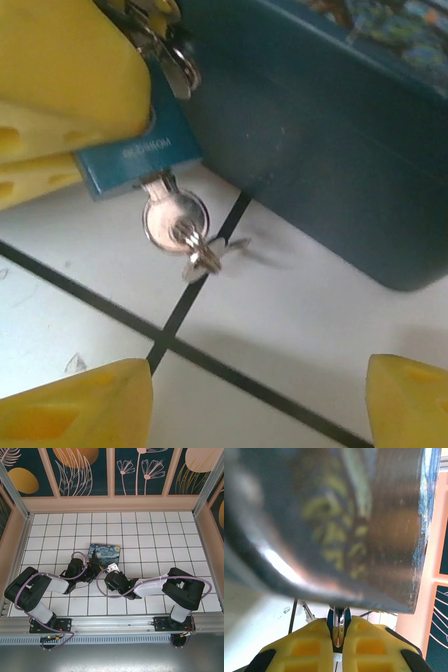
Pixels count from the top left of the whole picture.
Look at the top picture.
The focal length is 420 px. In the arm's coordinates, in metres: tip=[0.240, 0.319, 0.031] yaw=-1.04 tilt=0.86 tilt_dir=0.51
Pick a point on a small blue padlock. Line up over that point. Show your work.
Small blue padlock: at (135, 154)
Spot straight below the gripper: (257, 383)
Gap right in the image ≈ -0.023 m
Gap up in the image ≈ 0.038 m
Image right, in the arm's axes = (cos(yaw), sin(yaw)) = (cos(-1.04), sin(-1.04)) = (0.506, -0.862)
Image up, in the arm's axes = (-sin(yaw), cos(yaw)) = (0.862, 0.506)
Move = gap right × image right + gap up × image up = -0.023 × (0.506, -0.862) + 0.038 × (0.862, 0.506) = (0.021, 0.039) m
New position = tip + move = (0.240, 0.319) + (0.021, 0.039) = (0.261, 0.358) m
Distance to move = √(0.021² + 0.039²) = 0.044 m
Lined up to begin with (within 0.02 m)? 0.044 ≥ 0.02, so no
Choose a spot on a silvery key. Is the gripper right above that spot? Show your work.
Silvery key: at (173, 222)
Spot straight below the gripper: (257, 383)
Gap right in the image ≈ -0.017 m
Gap up in the image ≈ 0.027 m
Image right, in the arm's axes = (cos(yaw), sin(yaw)) = (cos(-1.04), sin(-1.04)) = (0.506, -0.862)
Image up, in the arm's axes = (-sin(yaw), cos(yaw)) = (0.862, 0.506)
Move = gap right × image right + gap up × image up = -0.017 × (0.506, -0.862) + 0.027 × (0.862, 0.506) = (0.015, 0.028) m
New position = tip + move = (0.240, 0.319) + (0.015, 0.028) = (0.255, 0.347) m
Distance to move = √(0.015² + 0.028²) = 0.032 m
Lined up (within 0.02 m)? 0.032 ≥ 0.02, so no
